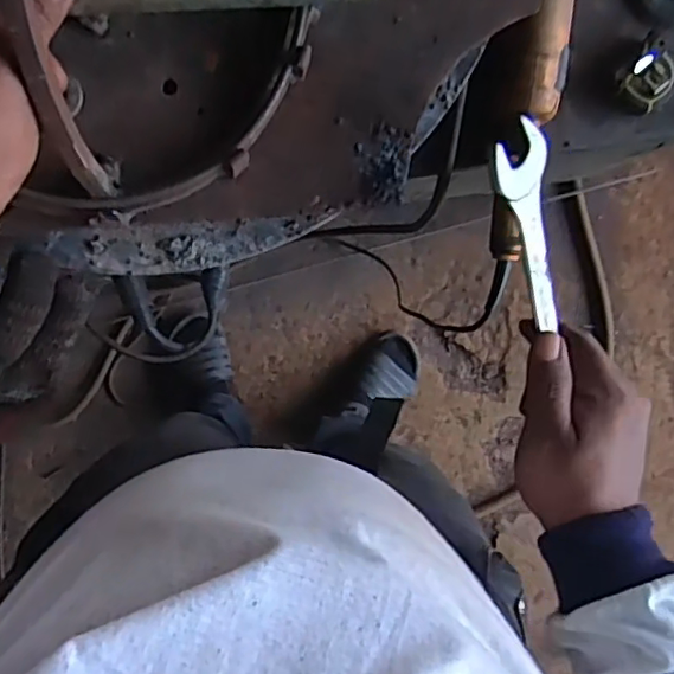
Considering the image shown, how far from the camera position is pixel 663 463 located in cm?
125.3

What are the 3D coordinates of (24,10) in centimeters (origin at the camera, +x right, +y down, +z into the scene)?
(-12.0, -12.5, 27.5)

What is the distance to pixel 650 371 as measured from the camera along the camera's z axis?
1246 millimetres

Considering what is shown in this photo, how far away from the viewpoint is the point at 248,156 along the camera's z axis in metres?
0.378

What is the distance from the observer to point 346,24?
379 mm

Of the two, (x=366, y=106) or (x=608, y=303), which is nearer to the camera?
(x=366, y=106)

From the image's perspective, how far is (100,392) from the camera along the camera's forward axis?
1.208 metres

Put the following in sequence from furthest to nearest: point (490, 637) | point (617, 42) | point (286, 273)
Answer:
point (286, 273)
point (617, 42)
point (490, 637)

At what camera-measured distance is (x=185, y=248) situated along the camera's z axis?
15.60 inches

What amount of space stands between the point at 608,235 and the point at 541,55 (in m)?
0.661

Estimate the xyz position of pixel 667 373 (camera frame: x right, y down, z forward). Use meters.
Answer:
(0.594, 0.067, 1.249)

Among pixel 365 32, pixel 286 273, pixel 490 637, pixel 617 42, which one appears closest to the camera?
pixel 490 637

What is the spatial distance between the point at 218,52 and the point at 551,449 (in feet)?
0.898

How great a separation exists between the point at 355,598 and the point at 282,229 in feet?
0.741

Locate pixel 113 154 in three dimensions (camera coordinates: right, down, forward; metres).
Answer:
(-0.118, -0.096, 0.375)

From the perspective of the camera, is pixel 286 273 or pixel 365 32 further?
pixel 286 273

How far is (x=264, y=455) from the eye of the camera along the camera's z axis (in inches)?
12.87

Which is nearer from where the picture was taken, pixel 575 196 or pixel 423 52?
pixel 423 52

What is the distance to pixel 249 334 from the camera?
121.7 centimetres

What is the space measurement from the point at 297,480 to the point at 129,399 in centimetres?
97.2

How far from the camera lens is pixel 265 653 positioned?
0.214 m

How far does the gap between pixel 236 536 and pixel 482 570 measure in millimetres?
253

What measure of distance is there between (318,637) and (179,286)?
3.386ft
